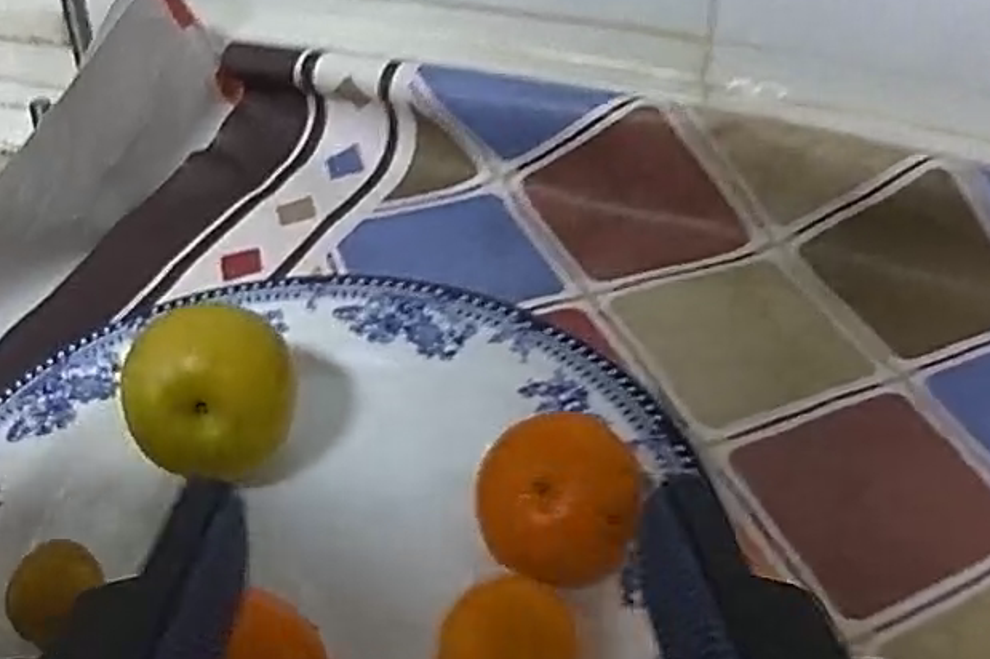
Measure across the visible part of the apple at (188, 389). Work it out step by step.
Real span ≈ 4.7 cm
Edges: (119, 380), (296, 403)
Span in pixels = √((296 − 119)² + (403 − 380)²) = 178 px
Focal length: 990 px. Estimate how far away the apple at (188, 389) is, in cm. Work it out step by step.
Distance = focal length × real span ÷ span in pixels = 990 × 4.7 ÷ 178 = 26.1 cm
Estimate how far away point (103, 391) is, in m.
0.287
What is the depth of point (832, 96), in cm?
34.4
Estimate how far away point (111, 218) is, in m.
0.372
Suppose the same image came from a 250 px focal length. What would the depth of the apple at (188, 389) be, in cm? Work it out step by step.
Distance = focal length × real span ÷ span in pixels = 250 × 4.7 ÷ 178 = 6.6 cm
